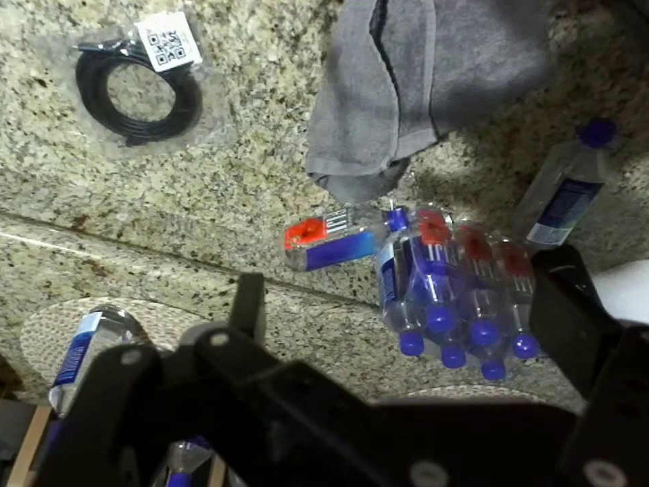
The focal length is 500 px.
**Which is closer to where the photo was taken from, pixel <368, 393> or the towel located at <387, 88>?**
the towel located at <387, 88>

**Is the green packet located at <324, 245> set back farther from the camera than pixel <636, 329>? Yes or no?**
green packet not found

